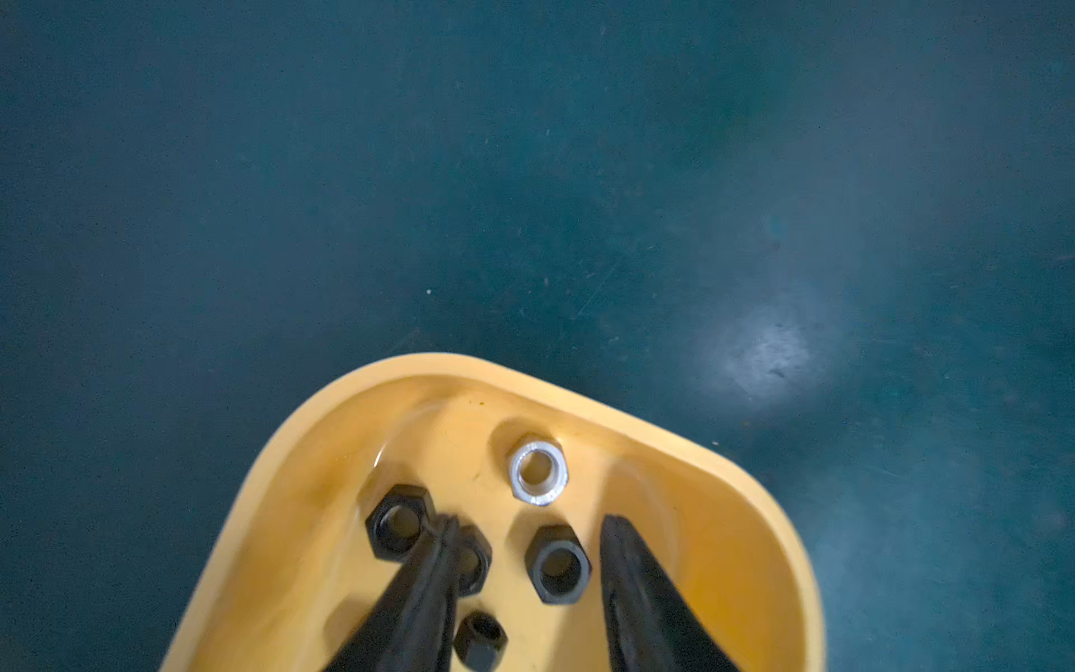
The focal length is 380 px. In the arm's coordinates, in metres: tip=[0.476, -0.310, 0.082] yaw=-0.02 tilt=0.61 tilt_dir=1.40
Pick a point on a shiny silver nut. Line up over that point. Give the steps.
Shiny silver nut: pixel (539, 465)
Going straight down, the gripper lands at: (517, 480)
Offset right in the image ~ 0.010 m
Offset up in the image ~ 0.003 m
Image right, in the arm's axes = (cos(yaw), sin(yaw)) = (cos(-0.02), sin(-0.02)) = (1.000, -0.020)
Image up, in the arm's axes = (-sin(yaw), cos(yaw)) = (0.020, 1.000)
Move = offset right * image right + offset up * image up = 0.010 * (1.000, -0.020) + 0.003 * (0.020, 1.000) = (0.010, 0.003) m
Goal = tip + move = (0.476, -0.310) + (0.010, 0.003) = (0.486, -0.307) m
Length of the move = sqrt(0.010**2 + 0.003**2) = 0.010 m
Lined up to begin with (within 0.02 m)? 0.010 < 0.02, so yes
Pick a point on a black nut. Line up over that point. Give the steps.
Black nut: pixel (557, 563)
Going straight down, the gripper lands at: (517, 480)
Offset right in the image ~ 0.018 m
Offset up in the image ~ -0.033 m
Image right, in the arm's axes = (cos(yaw), sin(yaw)) = (cos(-0.02), sin(-0.02)) = (1.000, -0.020)
Image up, in the arm's axes = (-sin(yaw), cos(yaw)) = (0.020, 1.000)
Move = offset right * image right + offset up * image up = 0.018 * (1.000, -0.020) + (-0.033) * (0.020, 1.000) = (0.017, -0.033) m
Goal = tip + move = (0.476, -0.310) + (0.017, -0.033) = (0.493, -0.343) m
Length of the move = sqrt(0.017**2 + (-0.033)**2) = 0.037 m
Lined up to begin with (within 0.02 m)? 0.037 >= 0.02, so no
